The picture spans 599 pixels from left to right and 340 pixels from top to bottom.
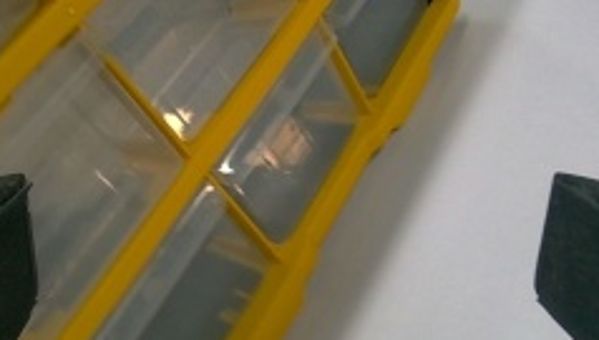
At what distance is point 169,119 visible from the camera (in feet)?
0.833

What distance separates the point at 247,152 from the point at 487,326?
14.3 centimetres

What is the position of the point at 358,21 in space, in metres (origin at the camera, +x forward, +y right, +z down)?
(0.361, 0.037, -0.096)

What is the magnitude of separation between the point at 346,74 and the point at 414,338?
162mm

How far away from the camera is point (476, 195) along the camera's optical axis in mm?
326

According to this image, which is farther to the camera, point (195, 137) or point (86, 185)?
point (195, 137)

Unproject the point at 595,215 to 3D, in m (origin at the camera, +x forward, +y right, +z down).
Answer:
(0.087, 0.043, 0.007)

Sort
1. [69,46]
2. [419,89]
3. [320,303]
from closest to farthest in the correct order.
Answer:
[69,46] < [320,303] < [419,89]

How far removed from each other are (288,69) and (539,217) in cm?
15.2

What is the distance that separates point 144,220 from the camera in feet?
0.804

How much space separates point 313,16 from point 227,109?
0.082 metres

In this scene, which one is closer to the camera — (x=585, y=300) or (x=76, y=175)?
(x=585, y=300)

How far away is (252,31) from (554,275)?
0.225 meters

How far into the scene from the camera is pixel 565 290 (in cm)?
9.6

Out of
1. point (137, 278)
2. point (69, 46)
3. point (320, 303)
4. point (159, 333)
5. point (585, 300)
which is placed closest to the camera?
point (585, 300)

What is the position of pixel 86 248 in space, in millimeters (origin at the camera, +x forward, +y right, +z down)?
(225, -91, 34)

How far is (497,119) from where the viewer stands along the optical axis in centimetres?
35.7

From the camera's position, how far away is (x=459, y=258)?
0.304 metres

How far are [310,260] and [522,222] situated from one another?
11.6 cm

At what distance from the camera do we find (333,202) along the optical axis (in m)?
0.347

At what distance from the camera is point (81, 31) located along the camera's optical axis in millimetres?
208

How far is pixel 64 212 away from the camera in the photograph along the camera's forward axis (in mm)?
216
